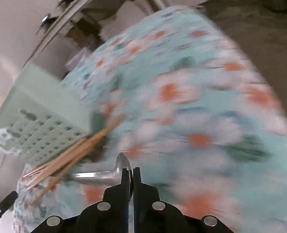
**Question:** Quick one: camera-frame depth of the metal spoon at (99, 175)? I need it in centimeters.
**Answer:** 17.2 cm

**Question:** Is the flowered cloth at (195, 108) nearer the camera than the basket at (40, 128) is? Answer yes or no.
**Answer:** yes

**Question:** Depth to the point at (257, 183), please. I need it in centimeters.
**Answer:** 8.4 cm

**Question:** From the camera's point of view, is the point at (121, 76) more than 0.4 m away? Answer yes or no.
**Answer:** no

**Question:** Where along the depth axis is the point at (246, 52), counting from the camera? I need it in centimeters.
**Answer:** 76.3 cm

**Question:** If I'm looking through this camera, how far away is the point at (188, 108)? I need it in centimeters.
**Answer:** 15.1 cm

